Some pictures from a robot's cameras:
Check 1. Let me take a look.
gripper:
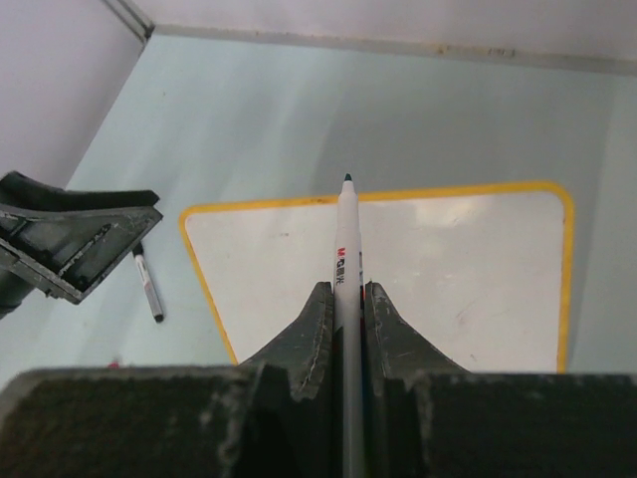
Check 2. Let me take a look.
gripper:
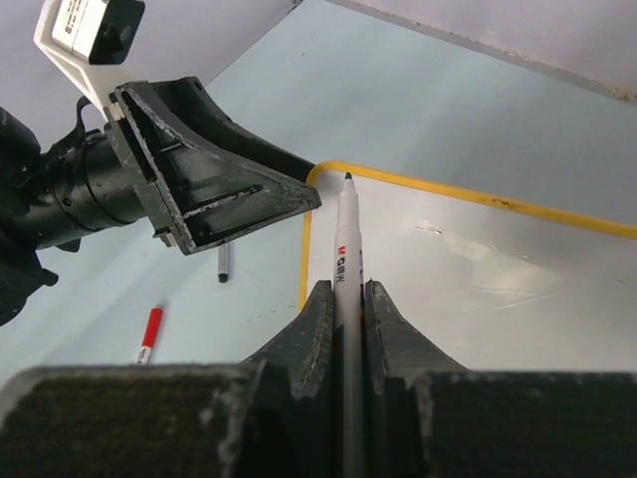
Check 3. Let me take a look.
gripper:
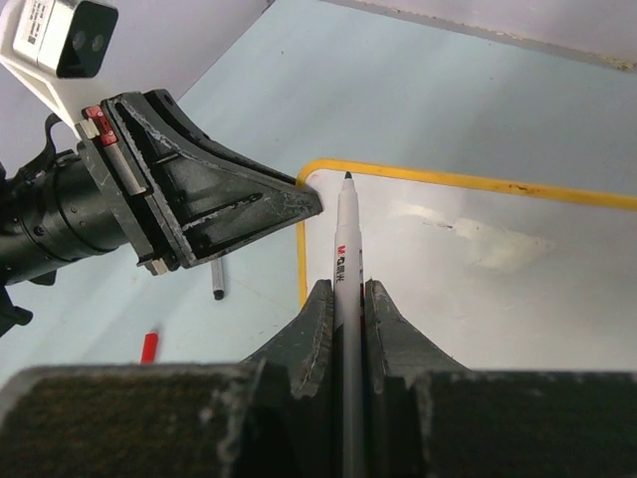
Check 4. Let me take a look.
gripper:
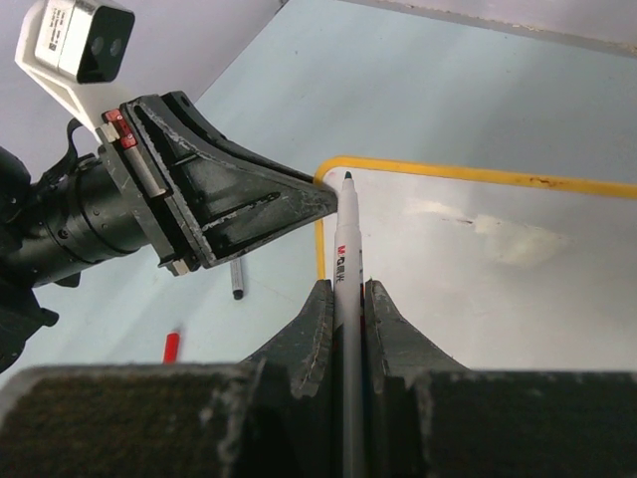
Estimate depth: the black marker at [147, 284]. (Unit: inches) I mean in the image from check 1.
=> Roughly 22.1 inches from the viewpoint.
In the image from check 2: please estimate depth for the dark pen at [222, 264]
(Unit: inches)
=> 18.9 inches from the camera.
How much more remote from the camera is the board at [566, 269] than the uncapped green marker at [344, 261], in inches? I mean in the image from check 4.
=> 2.5 inches behind.
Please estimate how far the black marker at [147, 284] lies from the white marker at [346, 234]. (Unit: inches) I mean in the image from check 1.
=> Around 18.6 inches, point to point.
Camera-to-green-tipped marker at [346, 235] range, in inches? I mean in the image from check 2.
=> Roughly 5.9 inches from the viewpoint.
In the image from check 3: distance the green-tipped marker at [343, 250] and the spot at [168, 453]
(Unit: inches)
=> Around 4.2 inches, point to point.
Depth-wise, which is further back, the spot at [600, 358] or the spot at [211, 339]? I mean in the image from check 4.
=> The spot at [211, 339] is the more distant one.
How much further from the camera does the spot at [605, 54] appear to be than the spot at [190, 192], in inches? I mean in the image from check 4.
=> Something like 6.7 inches.
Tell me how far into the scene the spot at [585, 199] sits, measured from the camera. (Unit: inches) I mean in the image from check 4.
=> Estimated at 7.5 inches.
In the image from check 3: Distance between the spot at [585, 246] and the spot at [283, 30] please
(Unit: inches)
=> Roughly 22.2 inches in a straight line.
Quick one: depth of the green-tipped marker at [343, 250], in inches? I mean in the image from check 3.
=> 5.4 inches, roughly.
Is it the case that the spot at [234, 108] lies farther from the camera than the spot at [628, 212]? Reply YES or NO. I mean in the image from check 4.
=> YES
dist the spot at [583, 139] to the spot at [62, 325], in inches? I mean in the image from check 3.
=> I'd say 23.1 inches.
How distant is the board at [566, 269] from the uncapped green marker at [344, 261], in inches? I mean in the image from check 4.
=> ~5.2 inches
